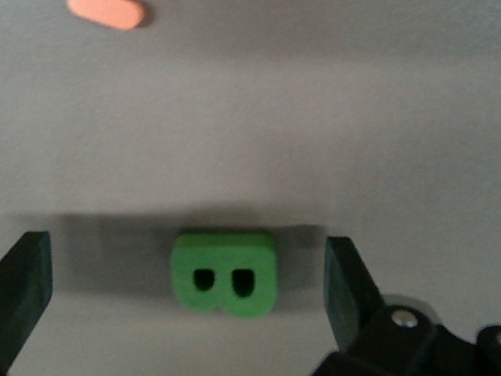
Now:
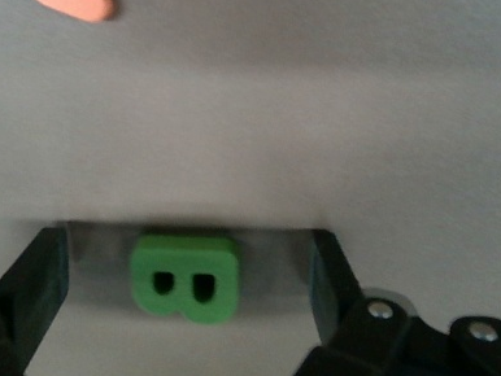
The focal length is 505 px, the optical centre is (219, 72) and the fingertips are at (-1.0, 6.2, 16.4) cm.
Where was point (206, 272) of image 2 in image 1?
[246, 268]
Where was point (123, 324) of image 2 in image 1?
[163, 322]
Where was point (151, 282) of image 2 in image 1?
[192, 279]
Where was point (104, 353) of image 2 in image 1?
[146, 351]
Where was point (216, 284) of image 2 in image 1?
[255, 279]
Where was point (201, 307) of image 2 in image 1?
[242, 302]
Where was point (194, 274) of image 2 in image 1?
[233, 269]
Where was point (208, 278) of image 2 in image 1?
[247, 273]
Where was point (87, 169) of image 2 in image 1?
[124, 170]
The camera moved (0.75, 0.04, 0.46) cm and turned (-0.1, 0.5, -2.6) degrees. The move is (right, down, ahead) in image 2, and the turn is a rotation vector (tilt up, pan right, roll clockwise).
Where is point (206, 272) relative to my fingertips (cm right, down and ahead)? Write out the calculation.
Same point in image 1: (246, 268)
Lens distortion: small
Without the rotation = (246, 268) rotated by (0.1, -0.5, 2.6) degrees = (233, 268)
Disparity in x = 233 − 206 = 27 px
Pixels from centre = 233 − 219 = 14 px
Depth = (focal length × move right − pixels from centre × move ahead) / disparity = (505 × 0.75 − 14 × 0.46) / 27 = (378.75 − 6.44) / 27 = 372.31 / 27 = 13.8 cm
Right of the camera = (x − centre x) × depth / focal length = (206 − 219) × 13.8 / 505 = -0.4 cm
Down from the camera = (y − centre y) × depth / focal length = (272 − 72) × 13.8 / 505 = 5.5 cm
From the fingertips = (right, down, depth) − fingertips = (-0.4, 5.5, 13.8) − (-1.0, 6.2, 16.4) = (0.6, -0.7, -2.6) cm
Between the fingers? maybe
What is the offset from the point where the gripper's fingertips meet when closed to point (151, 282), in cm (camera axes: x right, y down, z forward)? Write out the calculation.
Same point in image 1: (192, 279)
Lens distortion: small
Without the rotation = (192, 279) rotated by (0.1, -0.5, 2.6) degrees = (178, 277)
Disparity in x = 178 − 151 = 27 px
Pixels from centre = 178 − 219 = -41 px
Depth = (focal length × move right − pixels from centre × move ahead) / disparity = (505 × 0.75 − (-41) × 0.46) / 27 = (378.75 − (-18.86)) / 27 = 397.61 / 27 = 14.7 cm
Right of the camera = (x − centre x) × depth / focal length = (151 − 219) × 14.7 / 505 = -2.0 cm
Down from the camera = (y − centre y) × depth / focal length = (282 − 72) × 14.7 / 505 = 6.1 cm
From the fingertips = (right, down, depth) − fingertips = (-2.0, 6.1, 14.7) − (-1.0, 6.2, 16.4) = (-1.0, -0.1, -1.7) cm
Between the fingers? yes
